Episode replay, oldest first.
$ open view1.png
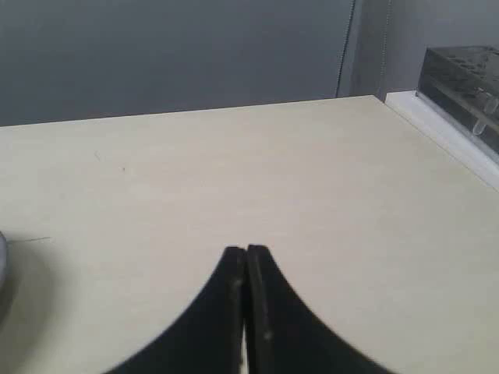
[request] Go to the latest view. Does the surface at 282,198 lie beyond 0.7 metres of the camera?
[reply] nope
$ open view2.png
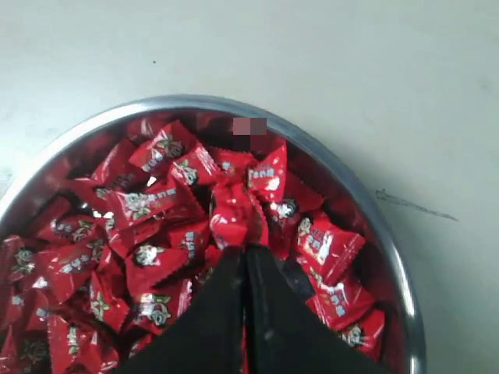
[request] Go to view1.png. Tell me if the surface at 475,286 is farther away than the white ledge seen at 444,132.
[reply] nope
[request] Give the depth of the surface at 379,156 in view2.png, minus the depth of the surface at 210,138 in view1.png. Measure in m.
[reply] -0.364 metres
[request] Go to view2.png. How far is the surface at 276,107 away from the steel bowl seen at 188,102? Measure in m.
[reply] 0.057 metres
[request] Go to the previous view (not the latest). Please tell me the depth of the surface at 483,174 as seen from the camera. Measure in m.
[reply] 0.483 metres
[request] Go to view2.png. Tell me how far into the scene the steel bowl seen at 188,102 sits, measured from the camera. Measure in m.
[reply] 0.202 metres
